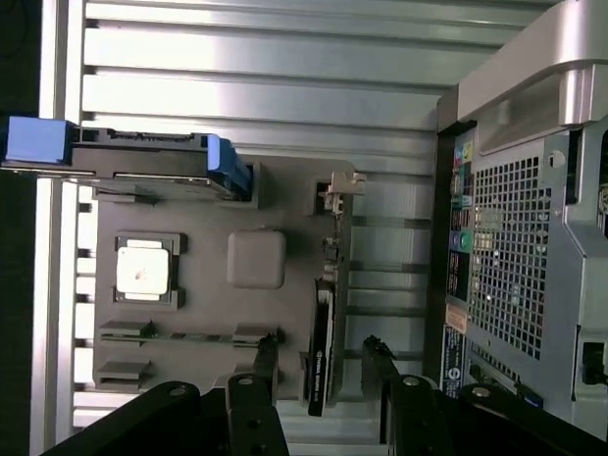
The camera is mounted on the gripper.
The depth of the point at column 230, row 151 is 18.6 cm.
In terms of distance to the camera, between the point at column 446, row 390 and the point at column 152, row 401 the larger belongs to the point at column 446, row 390.
The vector from the point at column 416, row 55 to the point at column 446, row 390 has a length of 29.4 cm.
Between the point at column 416, row 55 and the point at column 459, row 99, the one that comes first in depth is the point at column 459, row 99.
Along the camera's viewing axis, the point at column 235, row 55 is 33.8 cm out.
